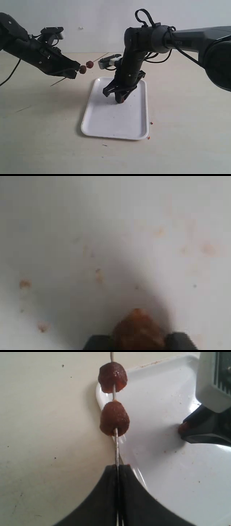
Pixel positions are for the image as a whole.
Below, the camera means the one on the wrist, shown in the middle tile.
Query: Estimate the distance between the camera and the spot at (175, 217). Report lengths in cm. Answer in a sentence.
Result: Along the camera's viewing axis, the spot at (175, 217) is 11.7 centimetres out.
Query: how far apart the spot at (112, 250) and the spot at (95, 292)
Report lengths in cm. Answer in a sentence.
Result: As the crow flies, the spot at (112, 250) to the spot at (95, 292) is 1.5 centimetres.
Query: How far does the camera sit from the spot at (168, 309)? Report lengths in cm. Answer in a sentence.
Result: From the lens, the spot at (168, 309) is about 12.4 centimetres away.
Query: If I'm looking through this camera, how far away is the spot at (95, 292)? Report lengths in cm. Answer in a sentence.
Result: The estimated depth of the spot at (95, 292) from the camera is 12.6 centimetres.
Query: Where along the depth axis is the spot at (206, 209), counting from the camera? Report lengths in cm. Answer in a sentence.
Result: The distance between the lens and the spot at (206, 209) is 11.5 centimetres.
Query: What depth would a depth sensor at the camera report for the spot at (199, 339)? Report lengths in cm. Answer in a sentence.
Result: Relative to the camera, the spot at (199, 339) sits at a depth of 12.4 centimetres.
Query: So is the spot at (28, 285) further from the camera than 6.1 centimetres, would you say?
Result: Yes.
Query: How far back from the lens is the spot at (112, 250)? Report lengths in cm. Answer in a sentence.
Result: Seen from the camera, the spot at (112, 250) lies at a depth of 12.2 centimetres.
